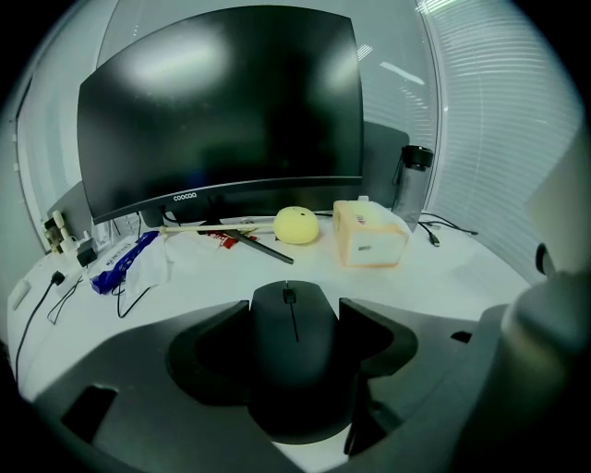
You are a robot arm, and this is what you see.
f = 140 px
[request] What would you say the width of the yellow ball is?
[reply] Around 0.08 meters across.
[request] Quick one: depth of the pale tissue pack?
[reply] Around 0.18 meters.
